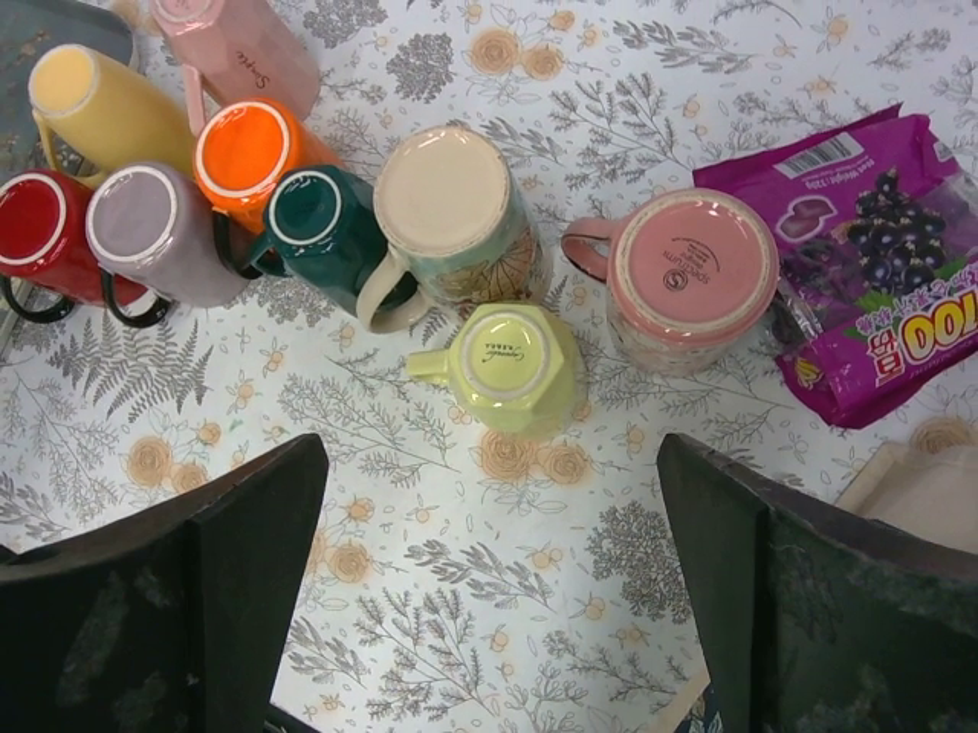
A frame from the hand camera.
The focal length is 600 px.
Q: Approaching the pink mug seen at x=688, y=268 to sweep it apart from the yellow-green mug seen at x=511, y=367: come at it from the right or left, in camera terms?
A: Left.
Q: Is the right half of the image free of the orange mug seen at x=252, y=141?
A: Yes.
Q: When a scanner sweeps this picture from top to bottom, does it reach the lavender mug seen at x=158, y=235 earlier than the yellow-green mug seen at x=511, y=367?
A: Yes.
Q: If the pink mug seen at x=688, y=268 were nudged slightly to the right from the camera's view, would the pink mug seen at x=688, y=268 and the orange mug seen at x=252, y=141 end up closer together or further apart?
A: Further apart.
